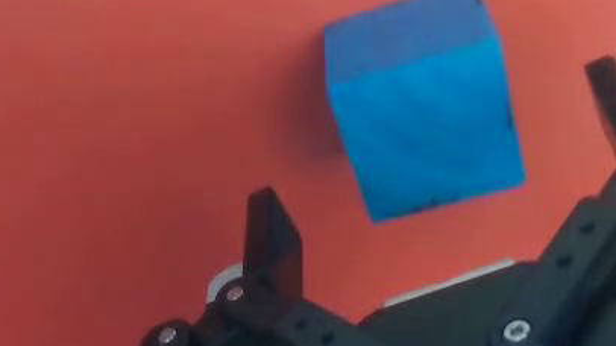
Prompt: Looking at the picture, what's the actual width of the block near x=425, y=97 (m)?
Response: I'd put it at 0.046 m.

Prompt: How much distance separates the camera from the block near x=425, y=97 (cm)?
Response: The camera is 24.6 cm from the block near x=425, y=97.

